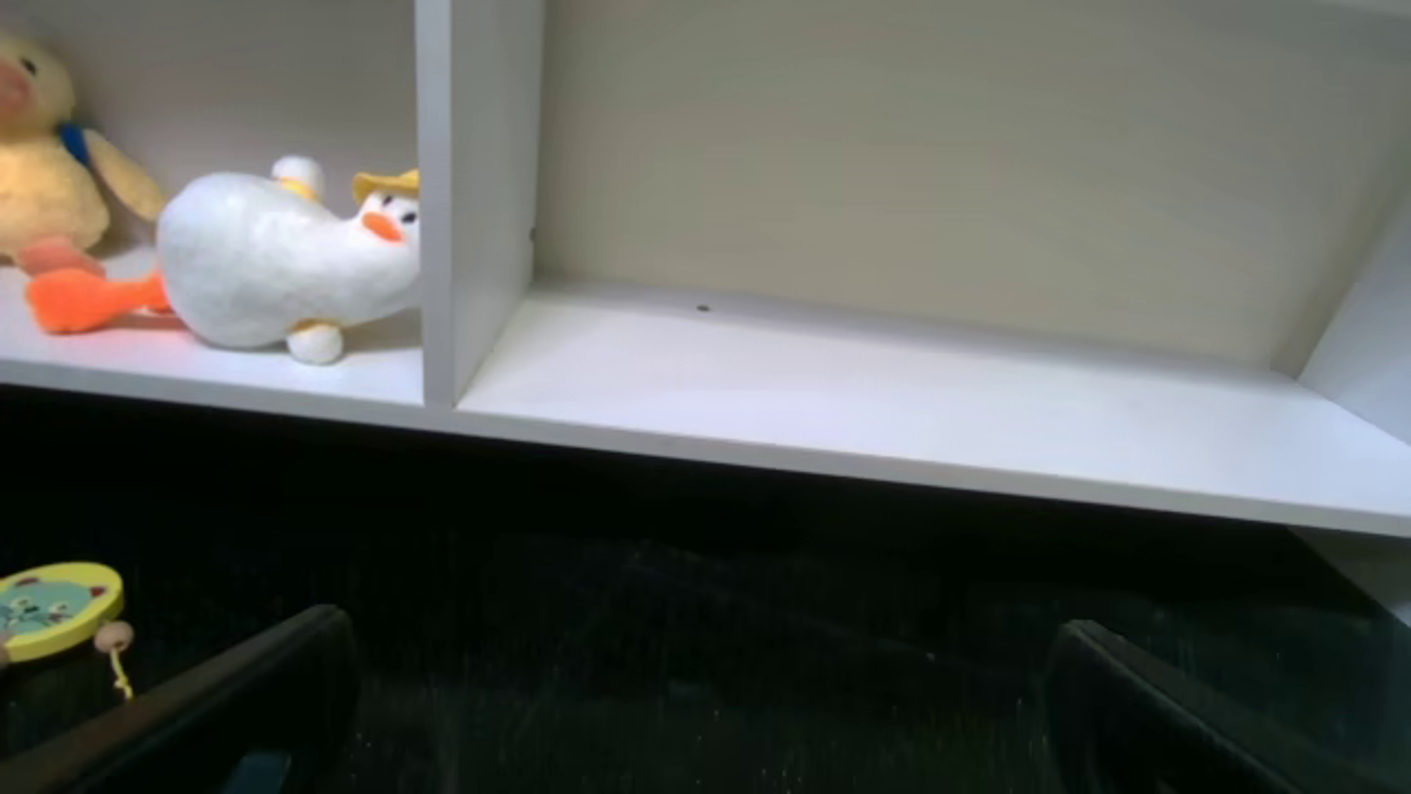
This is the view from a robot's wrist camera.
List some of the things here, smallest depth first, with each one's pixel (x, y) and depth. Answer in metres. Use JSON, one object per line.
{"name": "yellow rattle drum", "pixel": [45, 612], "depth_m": 0.278}
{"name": "white duck plush toy", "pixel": [248, 261], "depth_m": 0.293}

